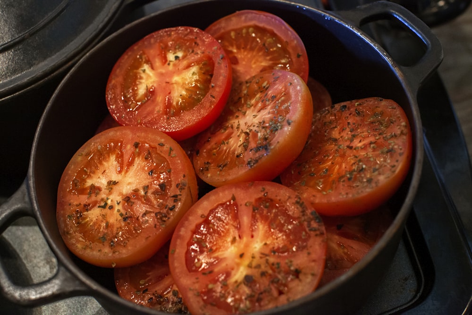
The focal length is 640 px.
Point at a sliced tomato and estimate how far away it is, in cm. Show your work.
Pixel: (123, 196)
Edges: (73, 252), (172, 140)
Size in pixels = sqrt((172 - 73)^2 + (252 - 140)^2) = 149 px
Real size: about 7.2 cm
Depth = focal length * real size / size in pixels = 640 * 7.2 / 149 = 30.9 cm
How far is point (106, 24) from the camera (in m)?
0.348
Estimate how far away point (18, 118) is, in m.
0.343
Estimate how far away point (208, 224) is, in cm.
29.2
